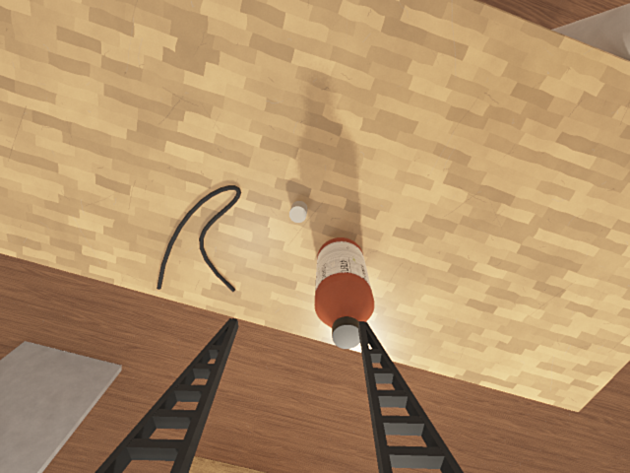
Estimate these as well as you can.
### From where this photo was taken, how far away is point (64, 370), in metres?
Its depth is about 1.686 m.

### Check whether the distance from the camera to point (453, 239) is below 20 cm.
No.

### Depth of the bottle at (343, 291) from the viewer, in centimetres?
The camera is 32.4 cm from the bottle at (343, 291).

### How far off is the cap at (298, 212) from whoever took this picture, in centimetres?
Looks like 39.8 cm.

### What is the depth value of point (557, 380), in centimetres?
53.1 cm from the camera.

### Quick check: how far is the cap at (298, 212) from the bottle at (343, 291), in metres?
Roughly 0.128 m.

